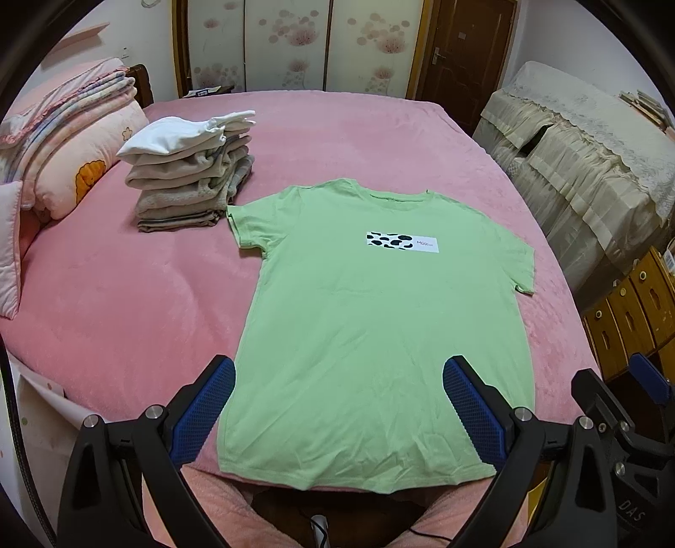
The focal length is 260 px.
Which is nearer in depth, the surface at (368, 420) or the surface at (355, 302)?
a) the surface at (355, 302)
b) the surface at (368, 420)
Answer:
b) the surface at (368, 420)
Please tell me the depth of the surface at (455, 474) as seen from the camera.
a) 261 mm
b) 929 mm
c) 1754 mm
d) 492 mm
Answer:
a) 261 mm
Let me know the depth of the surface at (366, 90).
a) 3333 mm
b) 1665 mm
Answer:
b) 1665 mm
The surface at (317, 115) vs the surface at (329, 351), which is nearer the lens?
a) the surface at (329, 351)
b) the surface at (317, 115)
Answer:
a) the surface at (329, 351)
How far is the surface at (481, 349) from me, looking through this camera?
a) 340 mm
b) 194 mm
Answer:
a) 340 mm
